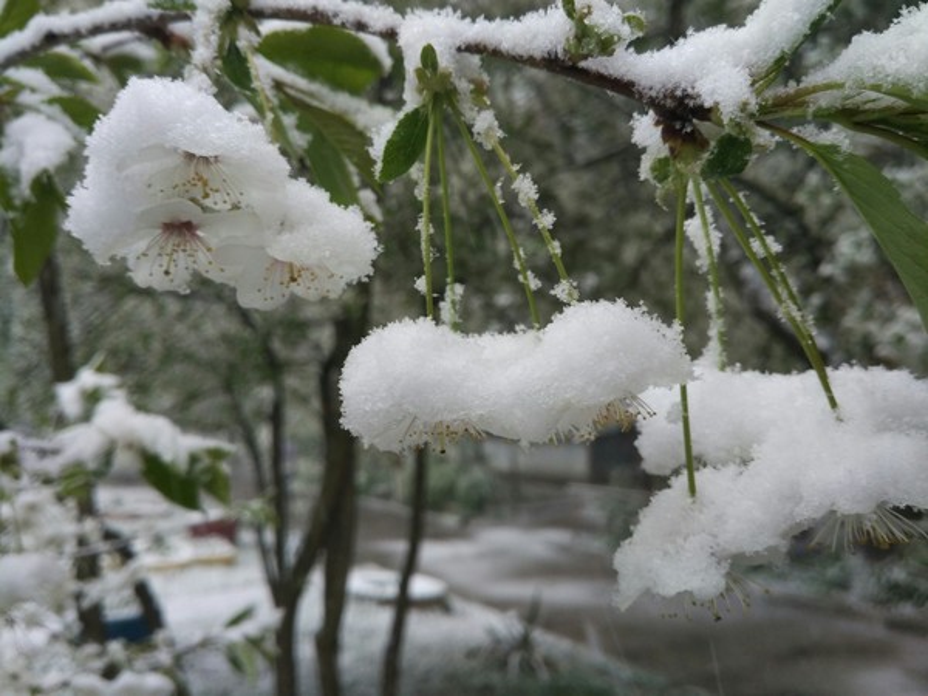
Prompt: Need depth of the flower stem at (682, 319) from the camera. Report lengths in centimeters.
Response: 21.2

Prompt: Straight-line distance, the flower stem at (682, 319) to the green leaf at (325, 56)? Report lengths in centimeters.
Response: 11.6

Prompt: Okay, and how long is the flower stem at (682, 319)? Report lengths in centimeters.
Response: 5.2

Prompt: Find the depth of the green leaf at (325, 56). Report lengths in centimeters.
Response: 28.7

